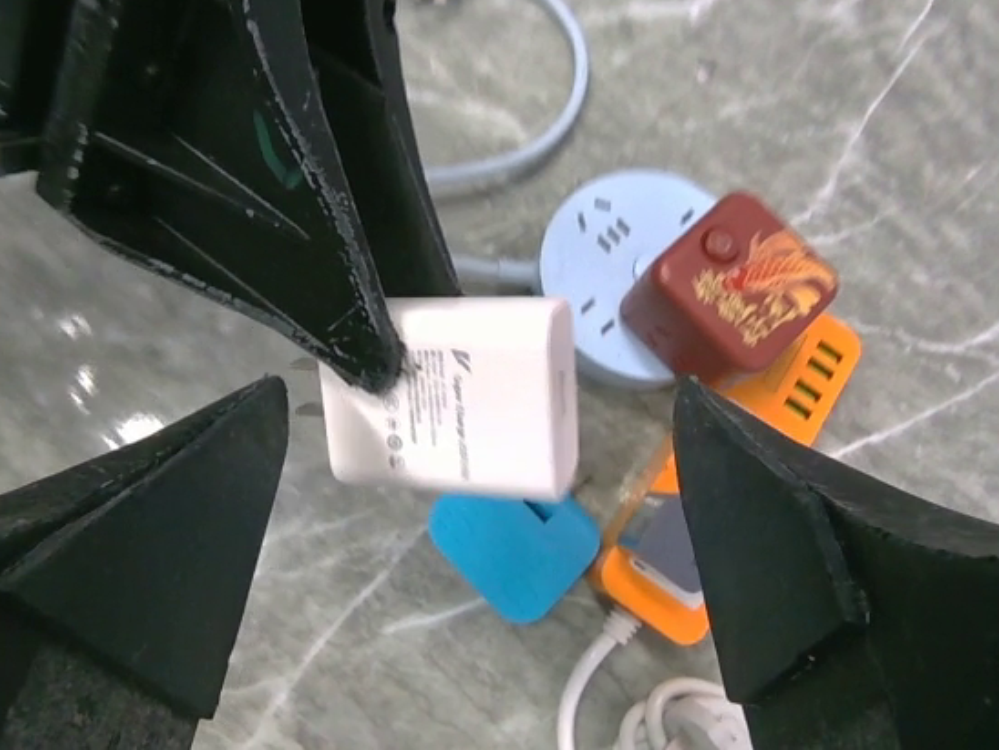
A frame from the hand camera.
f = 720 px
Query: What's the sideways correction so the jaws line up with the round white socket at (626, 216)? Use centimetres. Format: JSON Positive means right.
Result: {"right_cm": 6.2}
Query: How far in the gripper's pointing direction does the round white socket lie beyond the fingertips? Use centimetres. Format: JSON
Result: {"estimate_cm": 16.6}
Query: can u tell if the red cube adapter is left or right of gripper
Format: JSON
Result: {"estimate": "right"}
Query: Give me the fingertip distance to the white charger plug at (476, 420). Use centimetres. Format: JSON
Result: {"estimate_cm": 1.5}
